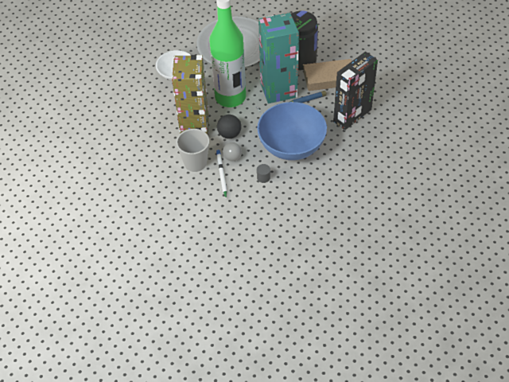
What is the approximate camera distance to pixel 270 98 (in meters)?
1.97

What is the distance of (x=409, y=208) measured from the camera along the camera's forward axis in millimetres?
1787

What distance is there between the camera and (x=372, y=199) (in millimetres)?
1804

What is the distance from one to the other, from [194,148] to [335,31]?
0.53m

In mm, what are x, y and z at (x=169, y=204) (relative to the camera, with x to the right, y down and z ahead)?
(-185, 30, 1809)

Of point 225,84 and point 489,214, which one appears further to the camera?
point 225,84

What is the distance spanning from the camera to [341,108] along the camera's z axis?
1.88 metres

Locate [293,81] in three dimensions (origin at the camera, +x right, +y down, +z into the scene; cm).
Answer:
(9.1, -25.7, 194.2)

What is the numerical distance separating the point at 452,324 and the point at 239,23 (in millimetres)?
965

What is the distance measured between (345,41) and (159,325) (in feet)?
2.96

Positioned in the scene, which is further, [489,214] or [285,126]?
[285,126]

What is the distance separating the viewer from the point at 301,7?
86.03 inches

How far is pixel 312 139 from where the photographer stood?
6.223 feet

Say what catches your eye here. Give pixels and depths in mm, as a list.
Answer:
- bottle [227,58]: 1849 mm
- cup [193,149]: 1877 mm

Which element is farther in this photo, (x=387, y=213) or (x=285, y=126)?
(x=285, y=126)

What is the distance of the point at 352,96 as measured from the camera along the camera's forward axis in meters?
1.85

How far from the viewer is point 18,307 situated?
1.67 meters

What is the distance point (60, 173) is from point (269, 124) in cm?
48.8
